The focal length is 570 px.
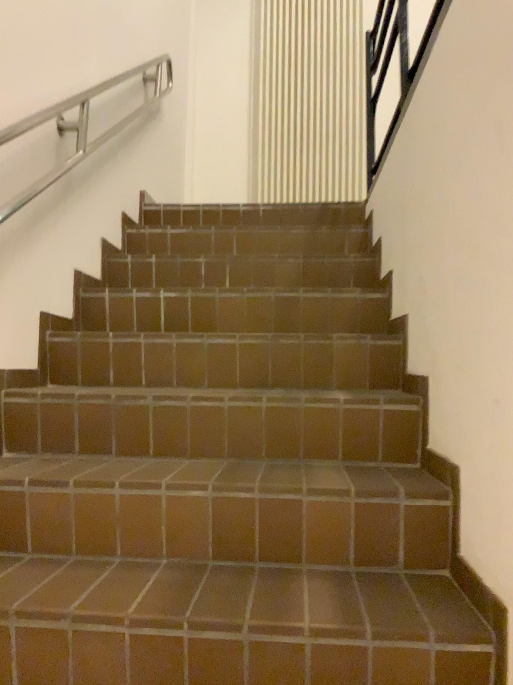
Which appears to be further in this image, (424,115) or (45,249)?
(45,249)

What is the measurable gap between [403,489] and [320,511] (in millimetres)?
186

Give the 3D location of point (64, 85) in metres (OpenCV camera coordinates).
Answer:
(-0.66, -0.86, 1.97)

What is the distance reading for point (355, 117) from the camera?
156 inches

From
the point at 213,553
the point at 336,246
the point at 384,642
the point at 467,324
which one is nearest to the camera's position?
the point at 384,642

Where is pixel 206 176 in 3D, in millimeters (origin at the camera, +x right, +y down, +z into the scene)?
(-363, -1155, 4176)

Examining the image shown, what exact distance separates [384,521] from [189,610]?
457 millimetres

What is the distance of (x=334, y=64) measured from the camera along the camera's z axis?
4047 millimetres

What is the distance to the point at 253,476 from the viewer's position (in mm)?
1312

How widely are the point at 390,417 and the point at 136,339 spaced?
85 cm

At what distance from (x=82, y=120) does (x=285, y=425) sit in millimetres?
1376

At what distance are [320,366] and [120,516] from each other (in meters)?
0.81

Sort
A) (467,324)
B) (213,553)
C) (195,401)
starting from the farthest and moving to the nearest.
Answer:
(195,401) > (213,553) > (467,324)

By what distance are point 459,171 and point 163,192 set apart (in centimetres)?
231

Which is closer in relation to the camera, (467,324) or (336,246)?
(467,324)

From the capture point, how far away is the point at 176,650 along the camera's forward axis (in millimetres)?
991

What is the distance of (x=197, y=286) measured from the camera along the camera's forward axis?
2.15 metres

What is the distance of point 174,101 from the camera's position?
3.62 m

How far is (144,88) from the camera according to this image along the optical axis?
2.90 meters

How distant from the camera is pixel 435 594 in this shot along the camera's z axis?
1.12 m

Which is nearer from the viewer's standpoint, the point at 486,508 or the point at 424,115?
the point at 486,508

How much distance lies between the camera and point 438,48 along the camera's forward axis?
1.51 metres

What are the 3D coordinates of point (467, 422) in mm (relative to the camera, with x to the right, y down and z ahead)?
(434, 179, 1169)
